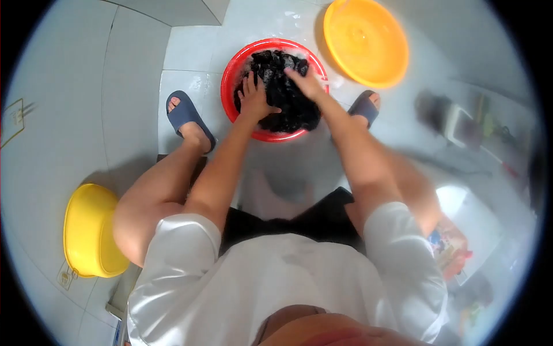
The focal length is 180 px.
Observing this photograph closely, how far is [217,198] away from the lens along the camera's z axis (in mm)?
343

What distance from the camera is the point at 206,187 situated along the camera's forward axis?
339 mm

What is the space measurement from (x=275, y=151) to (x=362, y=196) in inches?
18.18

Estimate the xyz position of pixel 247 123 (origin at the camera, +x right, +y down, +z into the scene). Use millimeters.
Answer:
(-56, -115, 430)

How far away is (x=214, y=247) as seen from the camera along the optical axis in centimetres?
28.2

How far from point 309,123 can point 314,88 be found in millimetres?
98

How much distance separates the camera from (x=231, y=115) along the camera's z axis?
58.9 cm

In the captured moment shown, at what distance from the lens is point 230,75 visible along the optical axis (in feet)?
1.72

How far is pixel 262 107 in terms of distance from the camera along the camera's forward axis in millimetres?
475

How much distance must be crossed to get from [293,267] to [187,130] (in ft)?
1.90

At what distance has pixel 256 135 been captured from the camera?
0.63 meters

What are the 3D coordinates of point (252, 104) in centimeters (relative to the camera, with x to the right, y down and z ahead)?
(-4.9, -18.2, 47.0)

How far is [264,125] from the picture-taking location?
0.62m

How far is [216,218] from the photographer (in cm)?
33.7

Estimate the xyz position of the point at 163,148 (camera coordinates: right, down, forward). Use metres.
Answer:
(-0.478, -0.095, 0.695)

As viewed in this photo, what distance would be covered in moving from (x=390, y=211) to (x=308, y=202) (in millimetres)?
492
